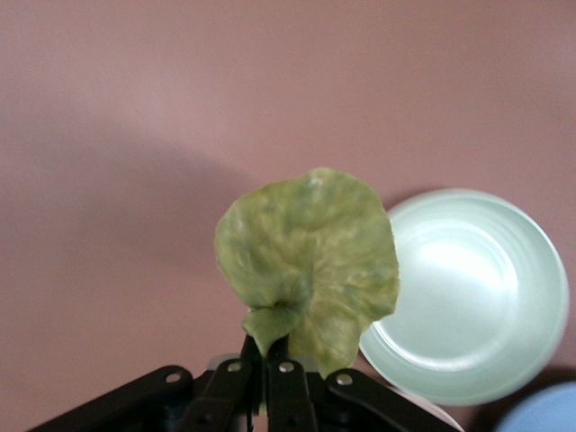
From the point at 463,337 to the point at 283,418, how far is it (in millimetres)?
308

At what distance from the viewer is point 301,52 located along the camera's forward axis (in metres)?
0.341

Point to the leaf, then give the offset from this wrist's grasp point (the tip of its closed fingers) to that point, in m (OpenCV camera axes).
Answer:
(309, 255), offset (0.018, -0.048, -0.019)

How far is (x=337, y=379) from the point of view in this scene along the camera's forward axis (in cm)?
11.1

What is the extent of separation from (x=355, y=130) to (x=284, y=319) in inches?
9.69

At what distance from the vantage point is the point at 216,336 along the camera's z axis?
1.184 feet

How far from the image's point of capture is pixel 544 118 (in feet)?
1.091

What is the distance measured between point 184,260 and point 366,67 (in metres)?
0.265

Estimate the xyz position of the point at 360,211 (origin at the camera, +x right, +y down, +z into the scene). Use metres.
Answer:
(0.029, -0.003, 0.144)

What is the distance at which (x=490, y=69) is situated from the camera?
333 millimetres

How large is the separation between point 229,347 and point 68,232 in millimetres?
207

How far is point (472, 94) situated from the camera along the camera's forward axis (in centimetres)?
33.5

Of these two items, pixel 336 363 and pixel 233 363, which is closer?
pixel 233 363

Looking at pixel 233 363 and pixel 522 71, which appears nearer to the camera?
pixel 233 363

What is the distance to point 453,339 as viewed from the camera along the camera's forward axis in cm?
33.8

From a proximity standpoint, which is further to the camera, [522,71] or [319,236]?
[522,71]

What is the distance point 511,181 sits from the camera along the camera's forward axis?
0.337 metres

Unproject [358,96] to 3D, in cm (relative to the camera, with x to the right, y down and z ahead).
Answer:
(6.6, -12.0, 34.0)
